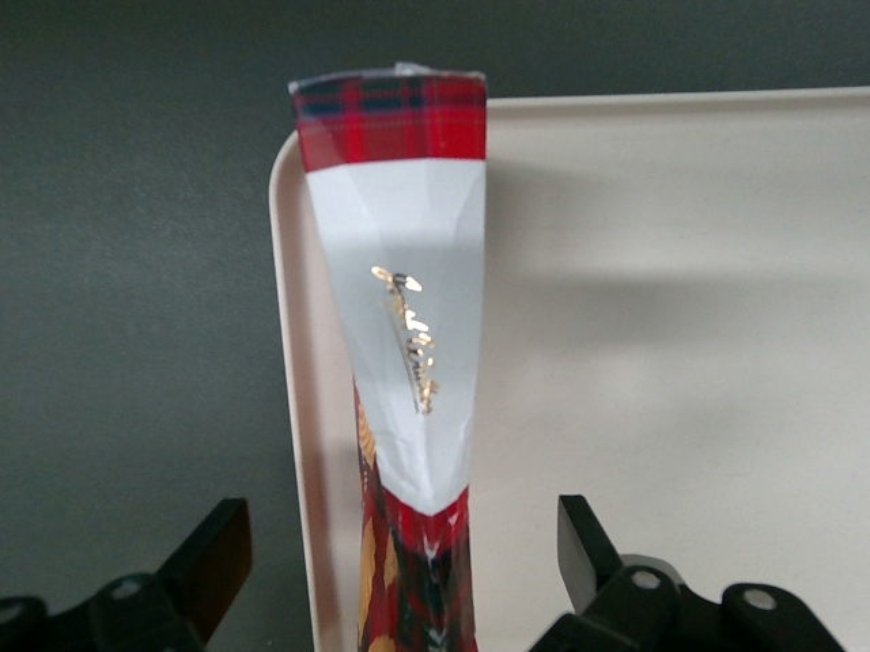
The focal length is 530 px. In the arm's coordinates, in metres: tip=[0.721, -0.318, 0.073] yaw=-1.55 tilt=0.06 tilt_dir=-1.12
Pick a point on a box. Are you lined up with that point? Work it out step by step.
Box: pixel (396, 272)
Where the gripper would land: (400, 501)
Gap right in the image ≈ 0.002 m
Gap up in the image ≈ 0.073 m
Image right, in the arm's axes = (cos(yaw), sin(yaw)) = (cos(-1.55), sin(-1.55)) = (0.021, -1.000)
Image up, in the arm's axes = (-sin(yaw), cos(yaw)) = (1.000, 0.021)
Move = gap right × image right + gap up × image up = 0.002 × (0.021, -1.000) + 0.073 × (1.000, 0.021) = (0.073, 0.000) m
Target = tip + move = (0.721, -0.318) + (0.073, 0.000) = (0.794, -0.318) m
Distance to move = √(0.073² + 0.000²) = 0.073 m
Lined up (within 0.02 m)? 0.073 ≥ 0.02, so no
